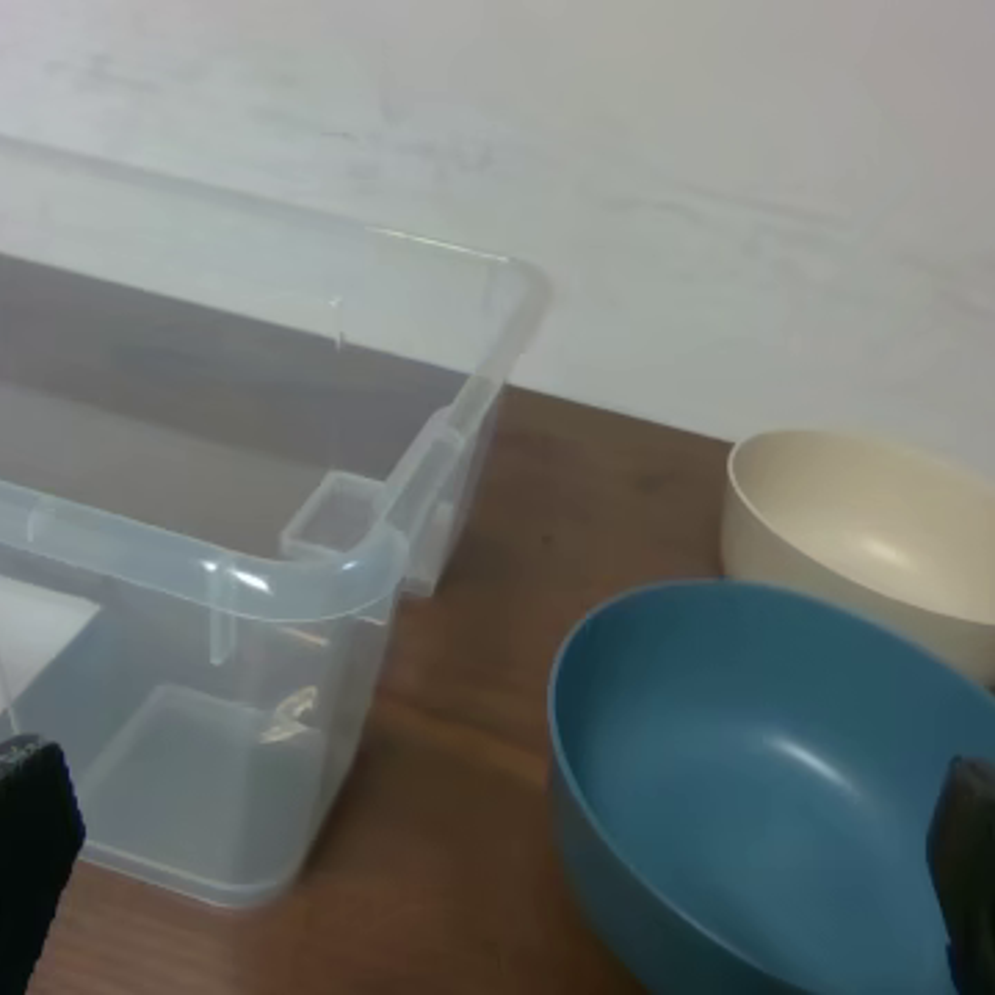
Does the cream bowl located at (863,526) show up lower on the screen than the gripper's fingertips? No
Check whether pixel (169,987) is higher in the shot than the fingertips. No
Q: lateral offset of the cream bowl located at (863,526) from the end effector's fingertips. 20.3 cm to the right
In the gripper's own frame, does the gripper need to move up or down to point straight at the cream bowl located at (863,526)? Down
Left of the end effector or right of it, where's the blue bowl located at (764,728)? Right
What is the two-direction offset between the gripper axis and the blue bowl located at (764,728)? 10.5 cm to the right / 15.6 cm down
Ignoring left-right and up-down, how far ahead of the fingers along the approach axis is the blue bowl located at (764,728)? Roughly 20.8 cm
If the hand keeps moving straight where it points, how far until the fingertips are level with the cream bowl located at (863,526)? Roughly 37.0 cm
